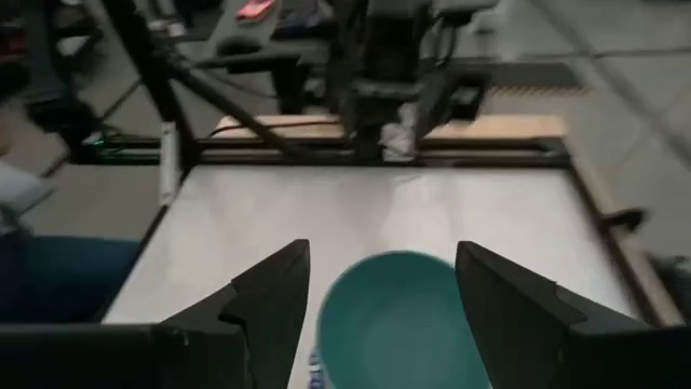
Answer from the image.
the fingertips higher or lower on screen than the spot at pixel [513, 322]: higher
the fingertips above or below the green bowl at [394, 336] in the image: above
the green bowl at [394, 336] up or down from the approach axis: down
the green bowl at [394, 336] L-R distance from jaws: right by 34 mm
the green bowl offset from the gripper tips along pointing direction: 166 mm
